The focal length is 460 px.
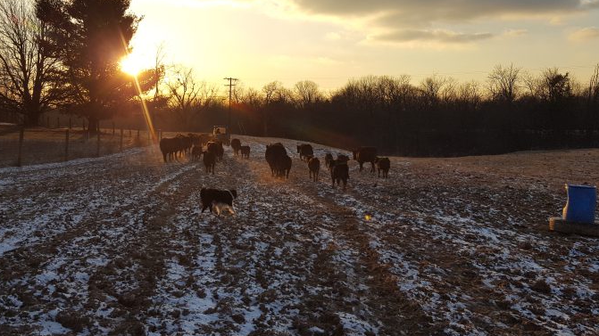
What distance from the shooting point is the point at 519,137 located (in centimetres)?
7809

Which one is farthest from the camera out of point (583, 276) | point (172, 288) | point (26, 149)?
point (26, 149)

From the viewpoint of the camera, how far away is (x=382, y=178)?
21.2 m

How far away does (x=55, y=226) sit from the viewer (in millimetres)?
9061

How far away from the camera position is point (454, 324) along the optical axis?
5883 mm

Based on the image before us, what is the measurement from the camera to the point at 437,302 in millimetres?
6560

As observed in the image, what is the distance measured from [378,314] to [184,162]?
21203 mm

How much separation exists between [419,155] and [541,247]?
230 ft

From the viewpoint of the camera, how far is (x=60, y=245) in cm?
777

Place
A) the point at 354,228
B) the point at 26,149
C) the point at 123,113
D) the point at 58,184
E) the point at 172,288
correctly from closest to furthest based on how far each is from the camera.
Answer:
the point at 172,288, the point at 354,228, the point at 58,184, the point at 26,149, the point at 123,113

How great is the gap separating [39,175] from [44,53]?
3268cm

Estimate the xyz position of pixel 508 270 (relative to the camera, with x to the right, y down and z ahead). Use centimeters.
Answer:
(342, 168, 819)

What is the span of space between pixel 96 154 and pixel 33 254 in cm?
2271

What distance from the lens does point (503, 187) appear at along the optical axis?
1813 cm

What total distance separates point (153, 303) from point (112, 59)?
44356 mm

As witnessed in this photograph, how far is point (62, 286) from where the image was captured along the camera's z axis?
19.7 feet

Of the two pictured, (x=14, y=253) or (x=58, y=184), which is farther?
(x=58, y=184)

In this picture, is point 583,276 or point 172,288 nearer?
point 172,288

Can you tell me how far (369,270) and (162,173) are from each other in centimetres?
1420

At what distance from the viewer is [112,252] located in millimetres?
7598

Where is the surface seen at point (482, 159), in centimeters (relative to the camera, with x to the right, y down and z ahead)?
(1452, -75, 3878)

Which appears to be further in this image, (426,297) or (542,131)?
(542,131)

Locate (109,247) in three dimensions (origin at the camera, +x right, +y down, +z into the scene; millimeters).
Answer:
(-3392, 1415, 7886)
